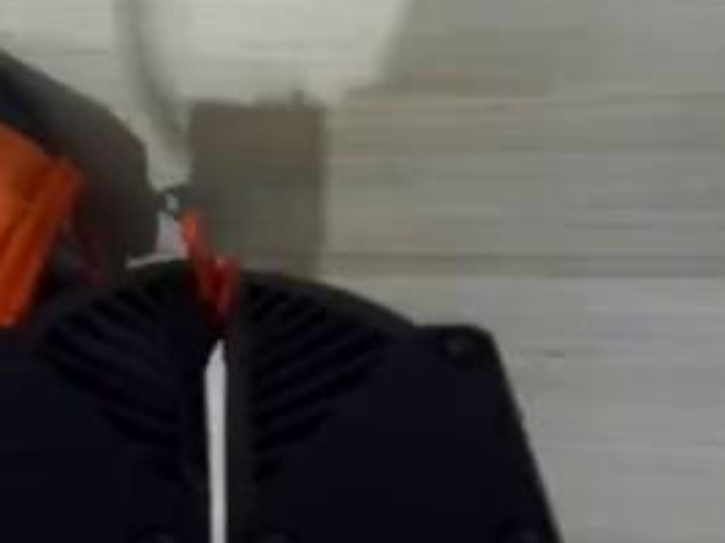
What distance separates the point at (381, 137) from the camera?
I'd estimate 240 mm.
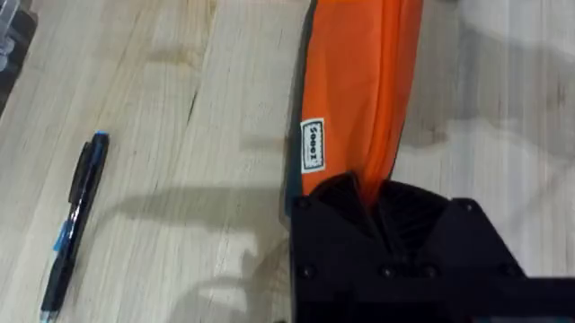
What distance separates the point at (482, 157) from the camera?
I'd estimate 294 mm.
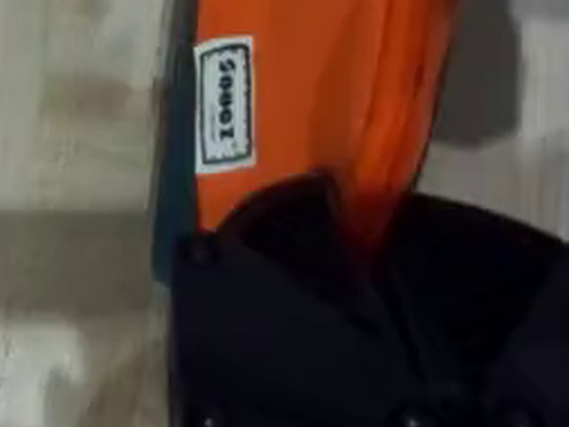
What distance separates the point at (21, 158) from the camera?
I'd estimate 252 mm.
